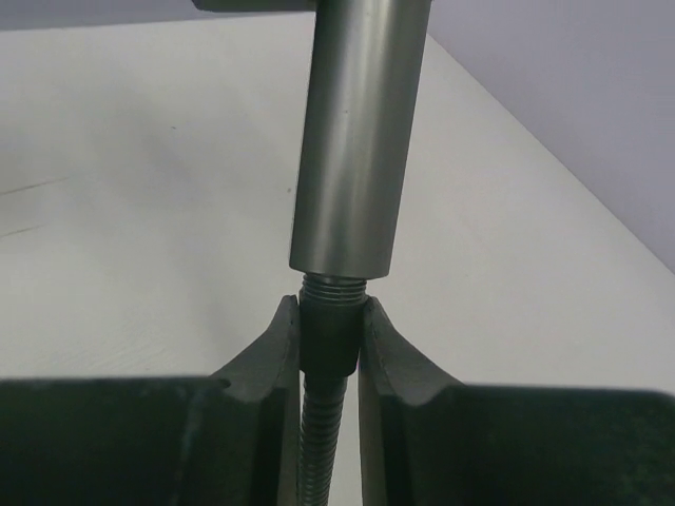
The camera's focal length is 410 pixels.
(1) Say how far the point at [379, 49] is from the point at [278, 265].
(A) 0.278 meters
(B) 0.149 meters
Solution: A
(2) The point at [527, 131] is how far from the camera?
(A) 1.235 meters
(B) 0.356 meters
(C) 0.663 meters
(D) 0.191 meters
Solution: C
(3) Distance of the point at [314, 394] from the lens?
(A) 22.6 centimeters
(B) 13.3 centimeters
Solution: B
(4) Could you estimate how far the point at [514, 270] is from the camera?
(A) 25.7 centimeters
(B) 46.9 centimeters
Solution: B
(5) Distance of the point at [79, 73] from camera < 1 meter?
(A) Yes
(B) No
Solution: A
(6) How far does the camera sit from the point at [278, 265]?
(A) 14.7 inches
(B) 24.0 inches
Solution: A
